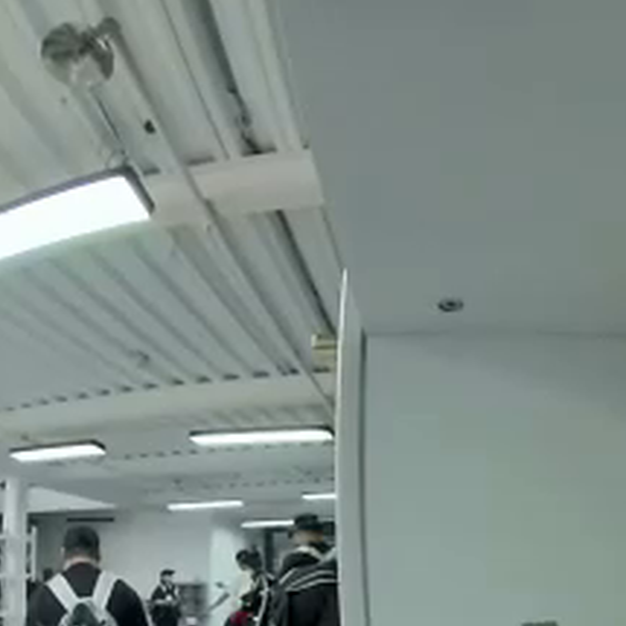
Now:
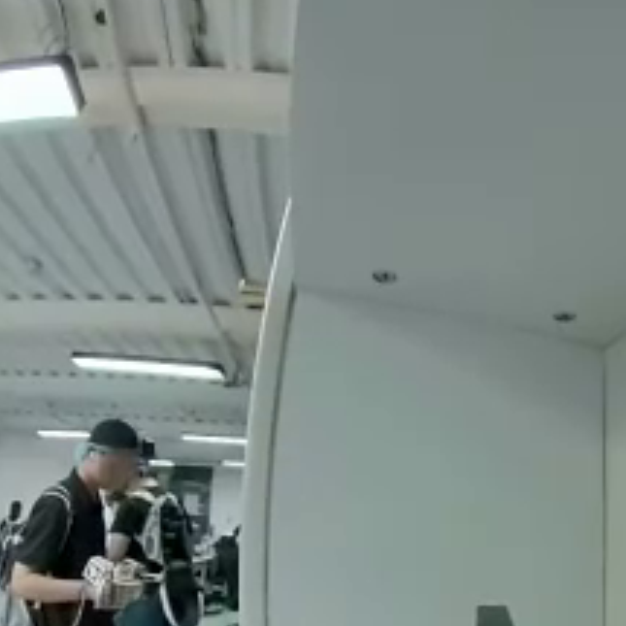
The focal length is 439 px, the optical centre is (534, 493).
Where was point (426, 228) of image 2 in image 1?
[480, 243]
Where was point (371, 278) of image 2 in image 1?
[437, 309]
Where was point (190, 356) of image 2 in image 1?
[300, 422]
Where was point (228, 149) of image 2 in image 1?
[299, 227]
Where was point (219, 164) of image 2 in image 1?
[294, 241]
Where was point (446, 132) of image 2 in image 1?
[473, 128]
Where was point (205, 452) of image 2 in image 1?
[324, 509]
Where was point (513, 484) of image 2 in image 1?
[620, 507]
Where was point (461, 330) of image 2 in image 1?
[540, 349]
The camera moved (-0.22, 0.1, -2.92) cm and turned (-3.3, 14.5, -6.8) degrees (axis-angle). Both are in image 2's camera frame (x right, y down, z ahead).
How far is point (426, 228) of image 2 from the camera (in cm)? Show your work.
Match in image 1: (480, 243)
Lens distortion: too large to triangulate
Estimated depth: about 21.2 cm
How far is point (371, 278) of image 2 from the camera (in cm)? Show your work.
Match in image 1: (437, 309)
Lens distortion: too large to triangulate
Estimated depth: about 25.8 cm
